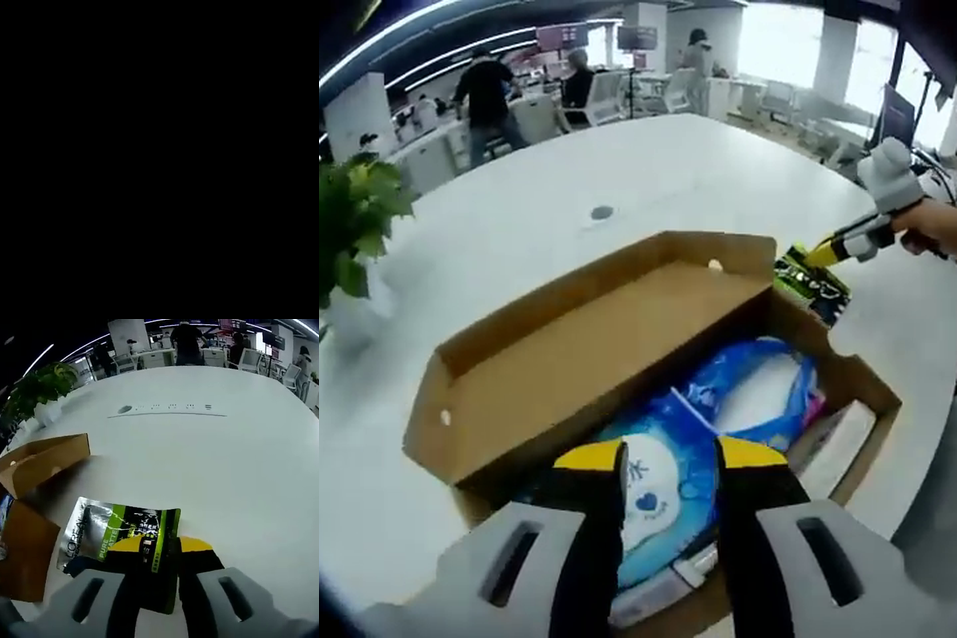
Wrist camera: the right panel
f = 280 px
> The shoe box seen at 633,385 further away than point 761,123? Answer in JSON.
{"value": false}
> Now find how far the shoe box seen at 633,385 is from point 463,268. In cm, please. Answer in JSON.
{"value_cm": 37.8}
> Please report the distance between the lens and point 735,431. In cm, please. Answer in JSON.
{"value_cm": 18.2}
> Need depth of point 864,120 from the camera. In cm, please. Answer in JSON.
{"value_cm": 228.5}
